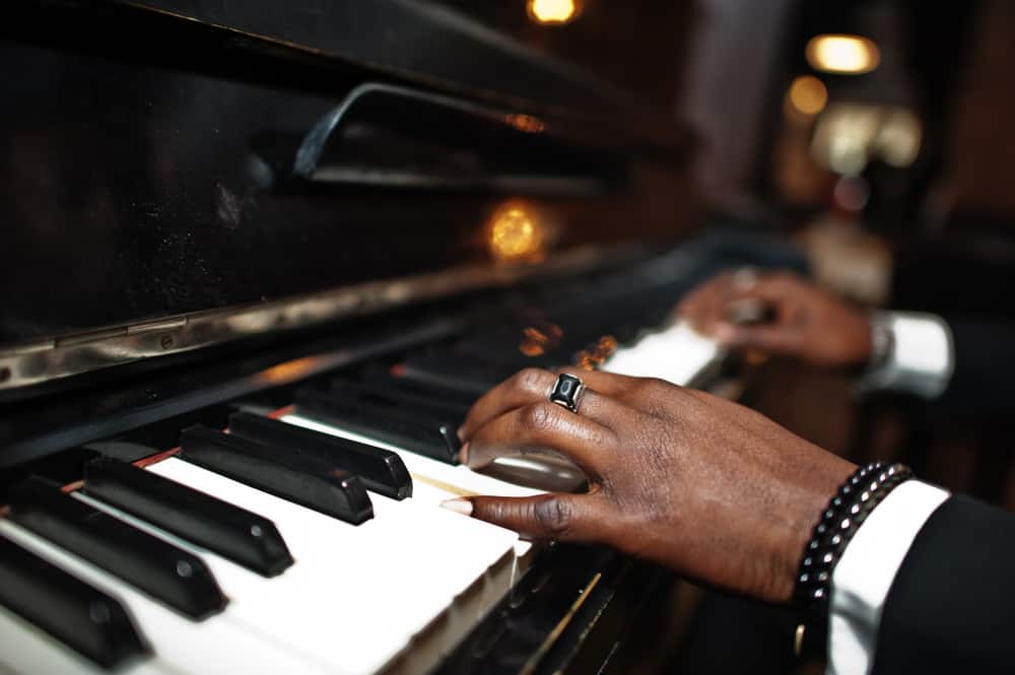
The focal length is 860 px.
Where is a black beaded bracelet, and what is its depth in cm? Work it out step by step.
Position in the image: (834, 547)
Edges: (794, 649), (877, 462)
Span in the image = √((877 - 794)² + (649 - 462)²) = 205 px
True span ≈ 7.2 cm
Depth = focal length × true span / span in the image = 860 × 7.2 / 205 = 30.2 cm
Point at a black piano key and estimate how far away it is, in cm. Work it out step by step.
Position in the image: (118, 547)
Edges: (10, 490), (225, 604)
Span in the image = √((225 - 10)² + (604 - 490)²) = 243 px
True span ≈ 6.9 cm
Depth = focal length × true span / span in the image = 860 × 6.9 / 243 = 24.4 cm
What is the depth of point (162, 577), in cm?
23.3
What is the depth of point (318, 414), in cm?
35.2
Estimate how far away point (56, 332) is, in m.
0.281
